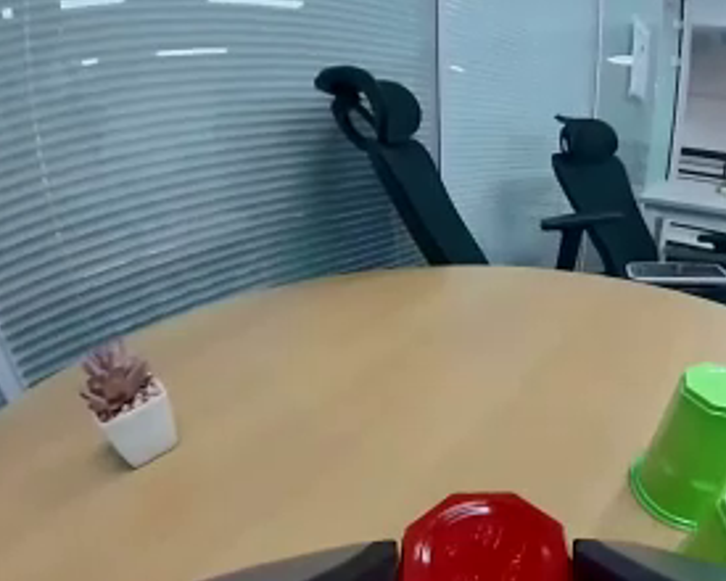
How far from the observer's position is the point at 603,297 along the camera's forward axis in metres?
0.463

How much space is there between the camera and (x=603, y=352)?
0.335 meters

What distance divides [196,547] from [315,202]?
32.48 inches

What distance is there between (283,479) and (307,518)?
0.137 feet

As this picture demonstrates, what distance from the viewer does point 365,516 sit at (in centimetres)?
21.0

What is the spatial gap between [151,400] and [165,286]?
0.561 metres

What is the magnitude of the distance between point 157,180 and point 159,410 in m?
0.583

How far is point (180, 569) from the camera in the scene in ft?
0.635

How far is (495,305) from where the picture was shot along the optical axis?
47.9cm

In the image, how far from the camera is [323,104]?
35.67 inches

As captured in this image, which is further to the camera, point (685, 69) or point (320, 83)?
point (685, 69)

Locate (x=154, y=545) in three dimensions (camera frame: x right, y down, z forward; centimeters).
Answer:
(-13.6, 14.5, 21.2)

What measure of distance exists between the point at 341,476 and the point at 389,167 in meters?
0.502

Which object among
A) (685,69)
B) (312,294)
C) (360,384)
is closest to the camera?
(360,384)

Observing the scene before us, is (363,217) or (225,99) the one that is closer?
(225,99)

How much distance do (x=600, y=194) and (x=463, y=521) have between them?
143.3 cm

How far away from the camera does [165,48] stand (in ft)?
2.251

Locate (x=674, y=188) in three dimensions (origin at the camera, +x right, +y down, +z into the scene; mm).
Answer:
(1477, -569, 1560)

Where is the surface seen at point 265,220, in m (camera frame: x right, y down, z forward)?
(-0.211, -0.151, 0.891)

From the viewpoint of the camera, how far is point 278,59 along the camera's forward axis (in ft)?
2.684

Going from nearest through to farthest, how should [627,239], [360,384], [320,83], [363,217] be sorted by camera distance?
1. [360,384]
2. [320,83]
3. [363,217]
4. [627,239]

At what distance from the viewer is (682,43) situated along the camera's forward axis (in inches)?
96.60

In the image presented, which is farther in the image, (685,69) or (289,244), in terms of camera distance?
(685,69)
